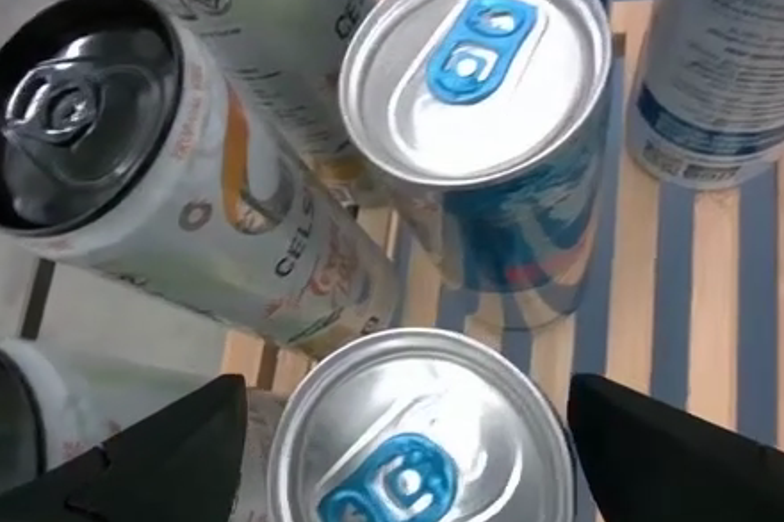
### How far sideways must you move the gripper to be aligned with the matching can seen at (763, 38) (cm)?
Right: 8.7 centimeters

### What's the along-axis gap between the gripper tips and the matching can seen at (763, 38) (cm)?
Approx. 5.3 centimeters

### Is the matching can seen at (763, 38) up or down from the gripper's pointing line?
Up

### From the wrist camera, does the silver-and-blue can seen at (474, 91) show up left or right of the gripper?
Right

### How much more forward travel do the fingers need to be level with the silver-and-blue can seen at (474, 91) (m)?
Approx. 0.016 meters

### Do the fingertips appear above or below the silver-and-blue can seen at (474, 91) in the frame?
Below

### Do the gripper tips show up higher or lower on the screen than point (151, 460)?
Higher

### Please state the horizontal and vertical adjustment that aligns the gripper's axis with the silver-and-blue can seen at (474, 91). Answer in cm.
Right: 1.2 centimeters; up: 5.5 centimeters

